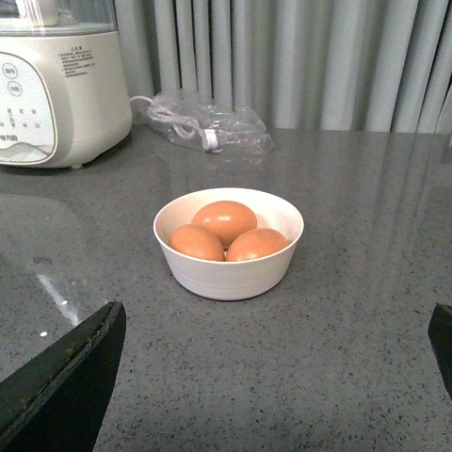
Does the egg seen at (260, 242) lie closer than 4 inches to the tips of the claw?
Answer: No.
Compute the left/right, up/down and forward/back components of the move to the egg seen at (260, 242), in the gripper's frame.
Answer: 0.2 inches right; 3.1 inches down; 6.4 inches forward.
